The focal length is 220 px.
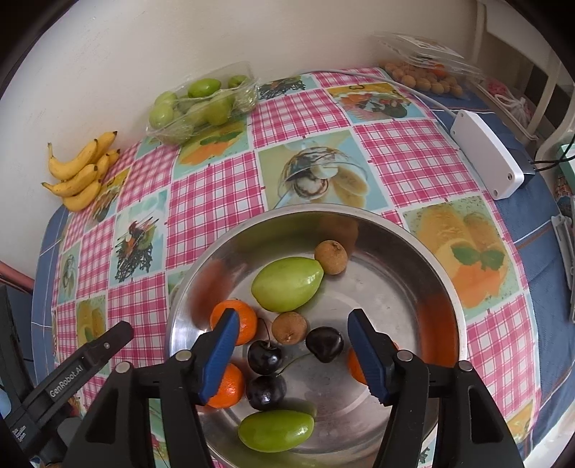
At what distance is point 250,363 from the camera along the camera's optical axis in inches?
6.01

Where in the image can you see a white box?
(484, 158)

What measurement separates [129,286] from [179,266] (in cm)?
8.8

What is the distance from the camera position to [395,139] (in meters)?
0.219

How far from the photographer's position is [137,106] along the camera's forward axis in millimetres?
286

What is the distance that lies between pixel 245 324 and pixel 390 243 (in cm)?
12.6

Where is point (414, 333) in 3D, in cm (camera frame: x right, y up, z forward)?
(9.9, -6.4, 14.9)

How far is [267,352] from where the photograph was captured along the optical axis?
0.495 ft

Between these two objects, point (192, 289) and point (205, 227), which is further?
point (205, 227)

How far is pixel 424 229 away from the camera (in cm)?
17.9

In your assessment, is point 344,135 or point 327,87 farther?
point 327,87

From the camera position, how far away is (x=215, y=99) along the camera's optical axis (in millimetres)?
242

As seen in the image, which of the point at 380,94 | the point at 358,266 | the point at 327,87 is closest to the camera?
the point at 358,266

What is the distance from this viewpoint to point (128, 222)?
0.260 m

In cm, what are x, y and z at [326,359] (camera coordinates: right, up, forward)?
(2.5, -7.6, 14.5)

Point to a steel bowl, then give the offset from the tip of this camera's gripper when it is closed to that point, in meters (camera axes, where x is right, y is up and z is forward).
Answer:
(323, 211), offset (0.024, 0.069, 0.040)

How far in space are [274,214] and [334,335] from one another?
10.3 centimetres

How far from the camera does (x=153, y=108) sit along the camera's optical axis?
0.815 ft

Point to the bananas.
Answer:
(81, 172)

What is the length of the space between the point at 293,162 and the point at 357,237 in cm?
11.8
